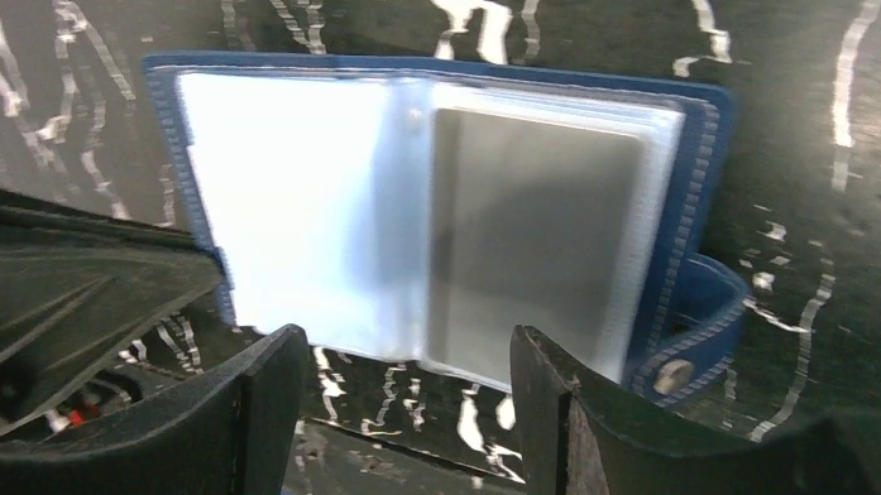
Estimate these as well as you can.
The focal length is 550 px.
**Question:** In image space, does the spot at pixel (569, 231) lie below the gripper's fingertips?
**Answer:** no

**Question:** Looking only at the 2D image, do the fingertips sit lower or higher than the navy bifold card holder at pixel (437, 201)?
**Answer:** lower

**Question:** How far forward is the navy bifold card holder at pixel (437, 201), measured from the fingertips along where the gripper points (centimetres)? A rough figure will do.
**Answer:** 3cm

